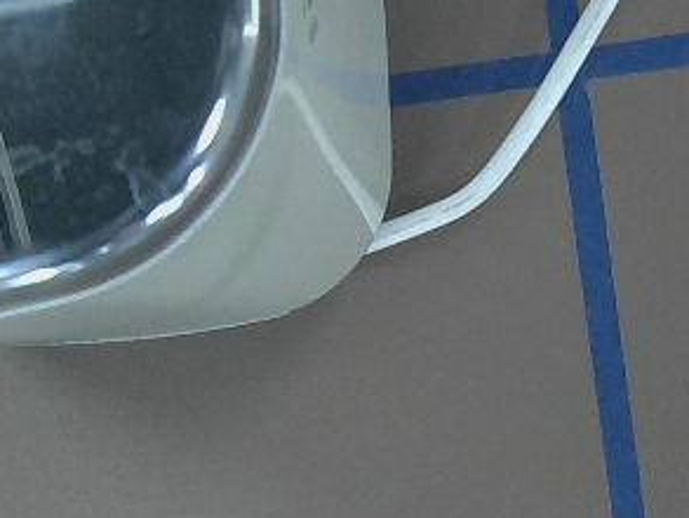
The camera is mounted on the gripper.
Find the distance between the spot at (x=450, y=512) and the camera. Measure in mm. I'd estimate 333 mm.
Between the spot at (x=344, y=206) and the spot at (x=565, y=246), which is at greater depth? My answer is the spot at (x=565, y=246).
Report the depth value at the spot at (x=410, y=495). Measure in mm. Looks like 336 mm.
Where along the depth axis is the spot at (x=163, y=248), counting from the camera? Measure in mm. Estimated at 169 mm.
How far are the spot at (x=410, y=495) and the spot at (x=330, y=384) from each other? Measure in mm. The distance is about 43 mm.
How far is the spot at (x=584, y=196) from the spot at (x=344, y=206)? Measure in mm. Somewhere around 100 mm.
Estimate how far from the lens the spot at (x=330, y=384) is. Measure in mm. 342 mm from the camera.
How far does the spot at (x=584, y=196) lie from the point of view of this shot? Measure in mm. About 333 mm.
